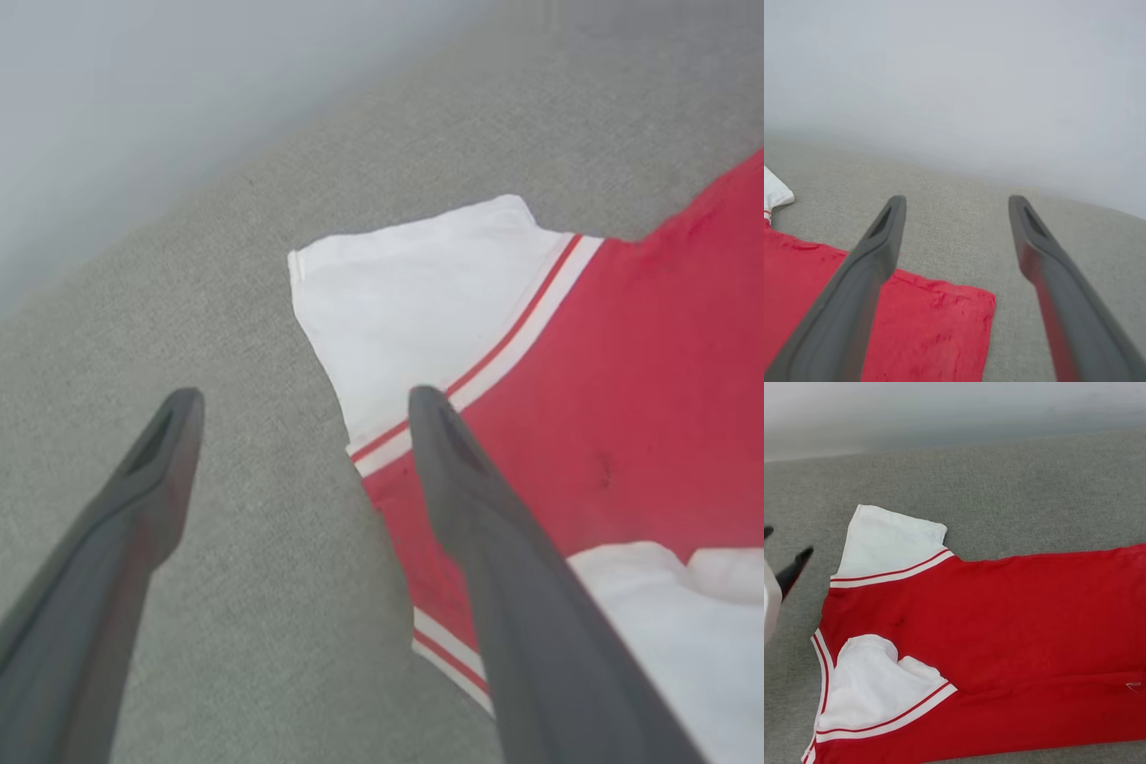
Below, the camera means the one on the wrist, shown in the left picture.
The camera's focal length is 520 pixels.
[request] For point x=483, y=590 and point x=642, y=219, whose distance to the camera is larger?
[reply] point x=642, y=219
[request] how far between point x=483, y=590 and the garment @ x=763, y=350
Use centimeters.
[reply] 25.8
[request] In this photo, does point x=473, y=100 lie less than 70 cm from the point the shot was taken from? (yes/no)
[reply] yes
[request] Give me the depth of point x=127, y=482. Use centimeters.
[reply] 7.9
